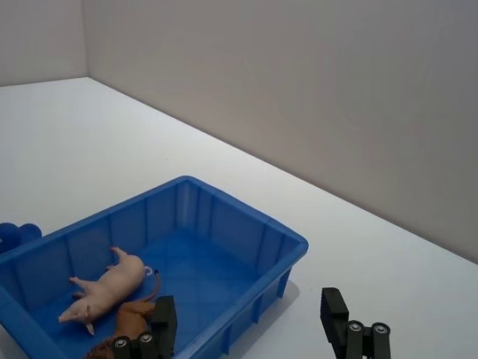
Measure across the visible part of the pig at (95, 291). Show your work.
True size ≈ 8.3 cm
Opposite edges: (67, 321), (130, 255)
Size in pixels = √((130 − 67)² + (321 − 255)²) = 91 px
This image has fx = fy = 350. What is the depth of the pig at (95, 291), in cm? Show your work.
Distance = focal length × true size ÷ size in pixels = 350 × 8.3 ÷ 91 = 31.9 cm
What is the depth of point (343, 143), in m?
0.554
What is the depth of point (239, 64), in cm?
62.1
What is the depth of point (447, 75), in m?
0.433
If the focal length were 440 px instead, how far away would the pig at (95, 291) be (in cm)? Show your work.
Distance = focal length × true size ÷ size in pixels = 440 × 8.3 ÷ 91 = 40.1 cm
